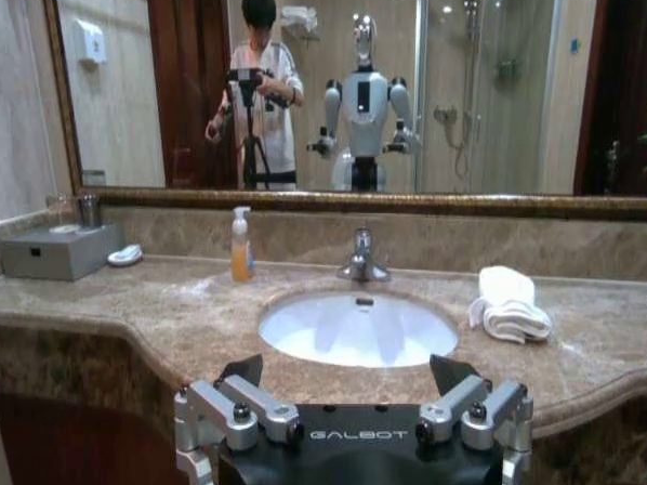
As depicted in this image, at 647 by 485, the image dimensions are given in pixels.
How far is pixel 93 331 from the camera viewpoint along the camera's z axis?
86.8cm

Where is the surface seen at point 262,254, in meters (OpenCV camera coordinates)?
(-0.206, 0.030, 1.169)

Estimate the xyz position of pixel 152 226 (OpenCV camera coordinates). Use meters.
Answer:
(-0.607, -0.042, 1.235)

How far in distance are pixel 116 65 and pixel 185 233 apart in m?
0.792

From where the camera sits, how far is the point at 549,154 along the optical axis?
2.335 meters

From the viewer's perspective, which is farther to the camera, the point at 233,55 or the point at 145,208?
the point at 233,55

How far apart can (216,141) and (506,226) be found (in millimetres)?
1758

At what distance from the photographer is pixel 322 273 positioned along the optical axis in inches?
42.60

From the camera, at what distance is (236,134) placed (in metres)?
2.397

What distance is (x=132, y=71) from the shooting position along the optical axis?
165.0cm

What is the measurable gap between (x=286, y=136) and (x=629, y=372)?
1.940 meters

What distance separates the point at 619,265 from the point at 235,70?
78.04 inches

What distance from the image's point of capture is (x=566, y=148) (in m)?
2.114

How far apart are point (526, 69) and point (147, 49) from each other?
263.9cm

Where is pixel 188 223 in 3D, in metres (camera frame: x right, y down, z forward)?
(-0.465, -0.049, 1.204)

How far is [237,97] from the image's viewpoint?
7.347 ft

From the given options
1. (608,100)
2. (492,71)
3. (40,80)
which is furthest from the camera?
(492,71)

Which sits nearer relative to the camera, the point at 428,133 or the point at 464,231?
the point at 464,231

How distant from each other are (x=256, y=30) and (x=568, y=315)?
201.6cm

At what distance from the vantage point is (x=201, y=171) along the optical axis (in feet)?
8.563

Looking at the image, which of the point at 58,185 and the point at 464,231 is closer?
the point at 464,231

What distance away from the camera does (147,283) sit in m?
1.052

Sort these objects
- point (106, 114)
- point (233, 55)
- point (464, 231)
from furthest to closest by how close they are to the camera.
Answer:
point (233, 55) → point (106, 114) → point (464, 231)
